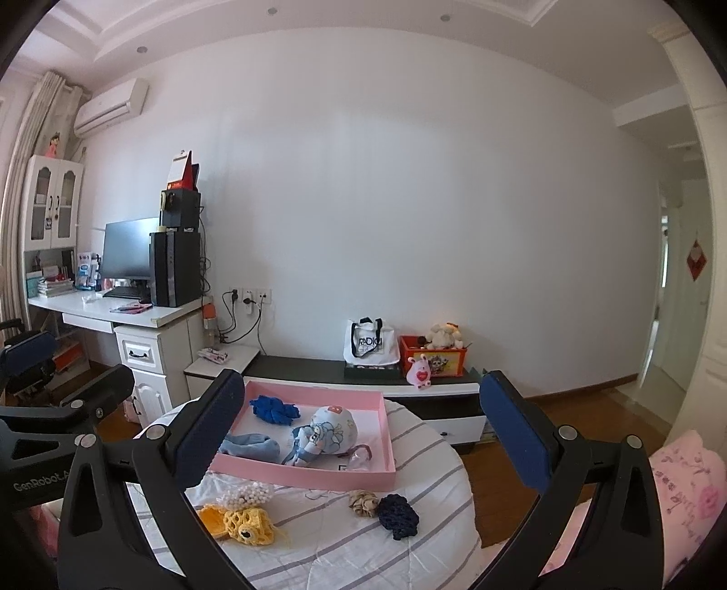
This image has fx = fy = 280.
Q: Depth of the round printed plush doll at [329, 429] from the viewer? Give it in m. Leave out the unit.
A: 0.35
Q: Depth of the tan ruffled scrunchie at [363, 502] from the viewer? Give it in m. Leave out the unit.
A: 0.26
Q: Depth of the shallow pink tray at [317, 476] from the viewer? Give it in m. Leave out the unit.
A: 0.30
